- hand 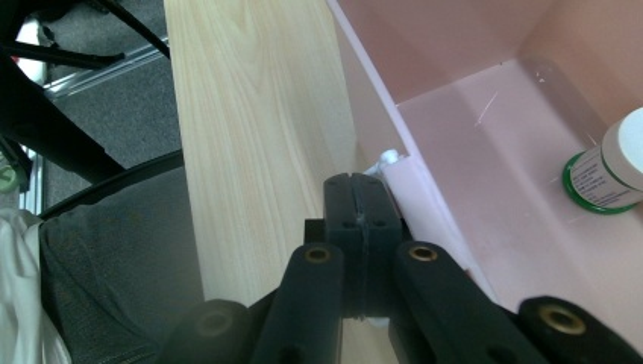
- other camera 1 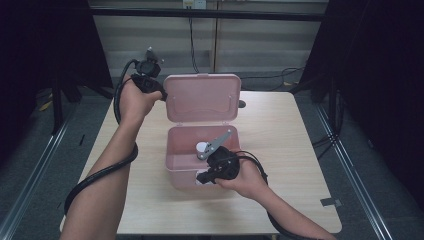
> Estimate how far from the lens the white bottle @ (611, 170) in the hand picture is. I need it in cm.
The white bottle @ (611, 170) in the hand picture sits about 15.7 centimetres away.
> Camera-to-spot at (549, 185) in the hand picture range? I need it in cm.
It's roughly 20.0 centimetres from the lens.
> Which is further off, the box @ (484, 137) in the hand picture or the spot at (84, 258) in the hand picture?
The spot at (84, 258) in the hand picture lies farther out.
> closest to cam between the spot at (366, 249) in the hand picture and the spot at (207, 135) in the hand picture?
Looks like the spot at (366, 249) in the hand picture.
